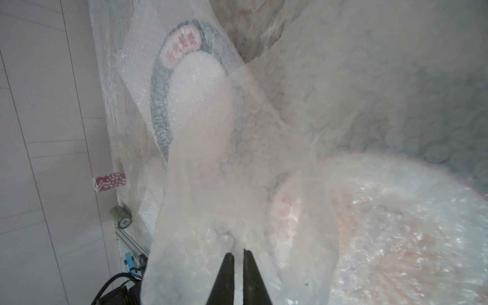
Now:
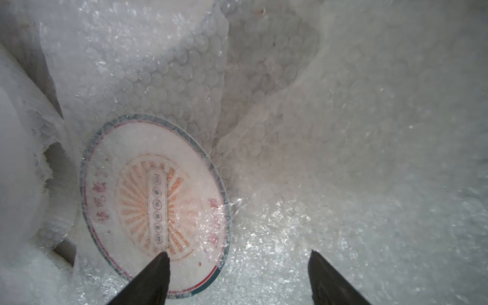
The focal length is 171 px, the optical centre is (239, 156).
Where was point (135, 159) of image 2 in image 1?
[351, 190]
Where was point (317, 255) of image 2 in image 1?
on the gripper
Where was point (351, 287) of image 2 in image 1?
on the gripper
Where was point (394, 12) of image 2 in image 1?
out of view
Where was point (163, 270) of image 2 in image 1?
on the gripper
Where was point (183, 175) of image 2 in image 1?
[428, 237]
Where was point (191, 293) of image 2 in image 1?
out of view
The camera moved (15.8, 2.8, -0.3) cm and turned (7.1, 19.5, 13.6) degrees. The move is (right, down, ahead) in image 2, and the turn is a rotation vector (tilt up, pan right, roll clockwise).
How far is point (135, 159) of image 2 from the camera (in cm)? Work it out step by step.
In image 1: (351, 190)
Lens distortion: small
With the camera's turn undone = (351, 190) rotated by (-7.1, -19.5, -13.6) degrees = (289, 188)
Parallax in x = 289 - 135 = 154 px
Pixels from centre = 289 - 239 = 50 px
Depth = (focal length * move right - pixels from centre * move ahead) / parallax = (171 * 15.8 - 50 * (-0.3)) / 154 = (2701.8 - (-15)) / 154 = 2716.8 / 154 = 17.6 cm
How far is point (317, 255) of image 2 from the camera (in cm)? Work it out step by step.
In image 1: it moves with the camera, so can't triangulate
Depth ~ 8.7 cm
